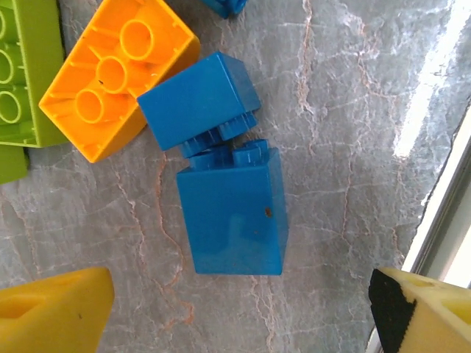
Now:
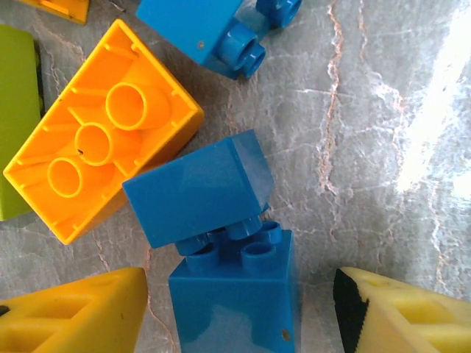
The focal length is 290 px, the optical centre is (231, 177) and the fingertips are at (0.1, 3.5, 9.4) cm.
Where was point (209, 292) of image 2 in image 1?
[209, 183]
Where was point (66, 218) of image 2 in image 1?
[91, 142]
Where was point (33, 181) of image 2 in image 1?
[63, 113]
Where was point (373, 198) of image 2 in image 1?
[344, 115]
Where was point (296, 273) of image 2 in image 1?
[283, 186]
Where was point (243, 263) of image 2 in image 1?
[234, 161]
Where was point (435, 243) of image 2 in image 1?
[395, 149]
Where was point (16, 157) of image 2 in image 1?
[49, 91]
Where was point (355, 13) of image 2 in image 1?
out of view
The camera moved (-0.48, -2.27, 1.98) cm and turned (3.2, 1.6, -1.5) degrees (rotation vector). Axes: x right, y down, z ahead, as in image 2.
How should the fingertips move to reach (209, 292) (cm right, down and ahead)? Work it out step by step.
Match in image 1: (209, 183)
Lens distortion: small
Corrected for the turn = (209, 183) rotated by (-3.2, -1.6, 1.5) degrees = (200, 199)
Disparity in y = 199 − 292 = -93 px
Pixels from centre = 199 − 177 = 22 px
Depth = (focal length × move down − pixels from centre × move ahead) / disparity = (290 × (-2.27) − 22 × 1.98) / (-93) = (-658.3 − 43.56) / (-93) = -701.86 / (-93) = 7.5 cm
Right of the camera = (x − centre x) × depth / focal length = (209 − 231) × 7.5 / 290 = -0.6 cm
Down from the camera = (y − centre y) × depth / focal length = (292 − 177) × 7.5 / 290 = 3.0 cm
From the fingertips = (right, down, depth) − fingertips = (-0.6, 3.0, 7.5) − (0.1, 3.5, 9.4) = (-0.7, -0.5, -1.9) cm
Would closing now pinch that exact spot? maybe
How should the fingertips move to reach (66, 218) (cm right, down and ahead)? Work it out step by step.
Match in image 1: (91, 142)
Lens distortion: small
Corrected for the turn = (91, 142) rotated by (-3.2, -1.6, 1.5) degrees = (82, 154)
Disparity in y = 154 − 218 = -64 px
Pixels from centre = 154 − 177 = -23 px
Depth = (focal length × move down − pixels from centre × move ahead) / disparity = (290 × (-2.27) − (-23) × 1.98) / (-64) = (-658.3 − (-45.54)) / (-64) = -612.76 / (-64) = 9.6 cm
Right of the camera = (x − centre x) × depth / focal length = (66 − 231) × 9.6 / 290 = -5.5 cm
Down from the camera = (y − centre y) × depth / focal length = (218 − 177) × 9.6 / 290 = 1.4 cm
From the fingertips = (right, down, depth) − fingertips = (-5.5, 1.4, 9.6) − (0.1, 3.5, 9.4) = (-5.6, -2.1, 0.2) cm
Would closing now pinch that exact spot? no
